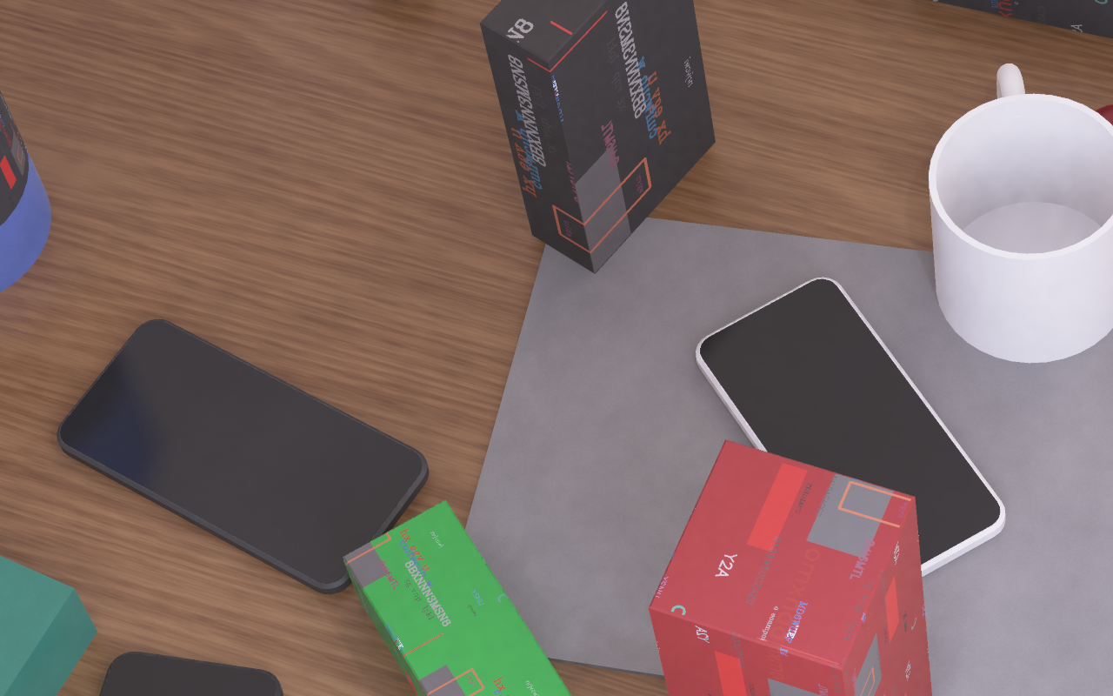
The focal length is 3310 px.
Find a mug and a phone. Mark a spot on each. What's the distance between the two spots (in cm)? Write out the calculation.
Mug: pixel (1025, 204), depth ~ 147.7 cm
Phone: pixel (243, 454), depth ~ 146.0 cm
Offset across the image ~ 36.4 cm
Depth offset = 147.7 - 146.0 = 1.7 cm
Straight-line distance = sqrt(offset across the image**2 + depth offset**2) = sqrt(36.4**2 + 1.7**2) = 36.4 cm
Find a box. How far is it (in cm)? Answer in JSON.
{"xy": [598, 112], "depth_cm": 141.7}
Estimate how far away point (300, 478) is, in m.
1.449
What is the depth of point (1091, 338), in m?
1.433
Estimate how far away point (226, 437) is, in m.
1.466
